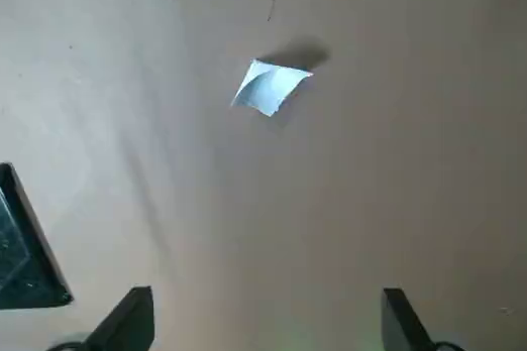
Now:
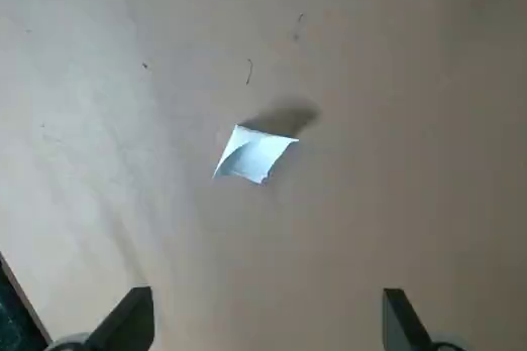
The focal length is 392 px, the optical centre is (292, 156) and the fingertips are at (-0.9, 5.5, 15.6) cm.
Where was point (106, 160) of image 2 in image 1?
[127, 87]
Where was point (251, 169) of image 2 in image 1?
[265, 102]
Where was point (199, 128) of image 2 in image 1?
[220, 59]
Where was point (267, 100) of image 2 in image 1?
[284, 37]
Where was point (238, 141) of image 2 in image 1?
[257, 71]
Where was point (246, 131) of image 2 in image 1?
[263, 63]
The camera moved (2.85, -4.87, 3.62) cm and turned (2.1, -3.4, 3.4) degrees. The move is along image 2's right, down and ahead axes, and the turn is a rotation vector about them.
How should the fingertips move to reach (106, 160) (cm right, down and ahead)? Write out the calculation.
In image 1: (127, 87)
Lens distortion: small
Corrected for the turn = (127, 87) rotated by (-2.1, 3.4, -3.4) degrees = (151, 112)
Disparity in y = 112 - 160 = -48 px
Pixels from centre = 112 - 156 = -44 px
Depth = (focal length * move down - pixels from centre * move ahead) / disparity = (392 * (-4.87) - (-44) * 3.62) / (-48) = (-1909.04 - (-159.28)) / (-48) = -1749.76 / (-48) = 36.5 cm
Right of the camera ≈ -17.4 cm
Down from the camera ≈ 0.5 cm
Offset = (right, down, depth) - fingertips = (-17.4, 0.5, 36.5) - (-0.9, 5.5, 15.6) = (-16.5, -5.0, 20.9) cm
Between the fingers? no
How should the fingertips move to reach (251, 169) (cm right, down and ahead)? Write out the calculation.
In image 1: (265, 102)
Lens distortion: small
Corrected for the turn = (265, 102) rotated by (-2.1, 3.4, -3.4) degrees = (286, 118)
Disparity in y = 118 - 169 = -51 px
Pixels from centre = 118 - 156 = -38 px
Depth = (focal length * move down - pixels from centre * move ahead) / disparity = (392 * (-4.87) - (-38) * 3.62) / (-51) = (-1909.04 - (-137.56)) / (-51) = -1771.48 / (-51) = 34.7 cm
Right of the camera = (x - centre x) * depth / focal length = (251 - 292) * 34.7 / 392 = -3.6 cm
Down from the camera = (y - centre y) * depth / focal length = (169 - 156) * 34.7 / 392 = 1.2 cm
Offset = (right, down, depth) - fingertips = (-3.6, 1.2, 34.7) - (-0.9, 5.5, 15.6) = (-2.7, -4.3, 19.1) cm
Between the fingers? no
